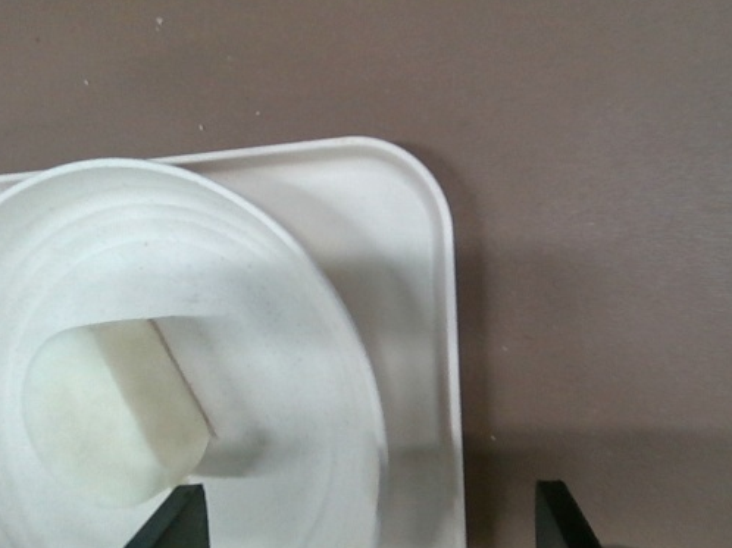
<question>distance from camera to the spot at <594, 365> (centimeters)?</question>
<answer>18.4</answer>
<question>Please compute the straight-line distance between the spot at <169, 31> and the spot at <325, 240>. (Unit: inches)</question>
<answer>4.2</answer>
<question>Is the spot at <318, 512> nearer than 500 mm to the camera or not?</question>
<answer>yes</answer>
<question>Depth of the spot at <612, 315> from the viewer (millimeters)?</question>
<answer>182</answer>
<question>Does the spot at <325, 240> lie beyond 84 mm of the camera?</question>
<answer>yes</answer>
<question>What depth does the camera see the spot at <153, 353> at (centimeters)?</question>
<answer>20.9</answer>
